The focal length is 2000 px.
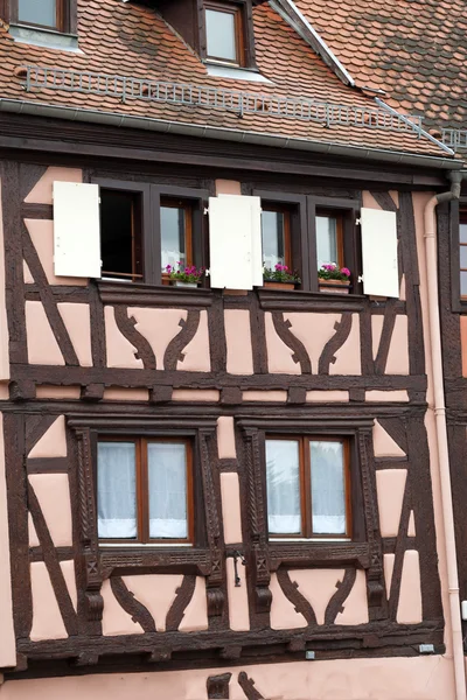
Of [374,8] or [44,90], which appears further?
[374,8]

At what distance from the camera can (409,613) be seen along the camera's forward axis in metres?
20.9

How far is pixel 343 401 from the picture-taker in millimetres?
20922

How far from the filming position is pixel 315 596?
66.7 ft

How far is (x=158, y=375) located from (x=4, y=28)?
4.03m

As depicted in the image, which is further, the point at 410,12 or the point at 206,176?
the point at 410,12

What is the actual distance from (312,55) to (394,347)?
3.79 metres

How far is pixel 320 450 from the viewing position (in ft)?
68.5

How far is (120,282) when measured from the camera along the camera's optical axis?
64.9 feet

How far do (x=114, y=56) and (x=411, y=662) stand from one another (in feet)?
23.2

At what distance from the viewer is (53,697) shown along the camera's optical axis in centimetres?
1881

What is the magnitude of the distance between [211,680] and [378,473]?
9.51 feet

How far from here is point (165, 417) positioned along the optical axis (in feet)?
65.1

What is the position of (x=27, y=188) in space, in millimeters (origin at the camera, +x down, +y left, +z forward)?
(-1574, 2006, 19500)

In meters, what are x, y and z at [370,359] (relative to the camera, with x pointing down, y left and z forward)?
(0.10, -1.45, 21.16)

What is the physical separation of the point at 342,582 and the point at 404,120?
5236 mm

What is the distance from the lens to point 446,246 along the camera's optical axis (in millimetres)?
21859

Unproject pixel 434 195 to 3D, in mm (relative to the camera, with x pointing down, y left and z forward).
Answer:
(-1690, -2201, 21891)

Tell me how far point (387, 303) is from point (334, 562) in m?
2.90

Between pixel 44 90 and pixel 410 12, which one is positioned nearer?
pixel 44 90

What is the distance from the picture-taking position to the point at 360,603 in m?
20.6
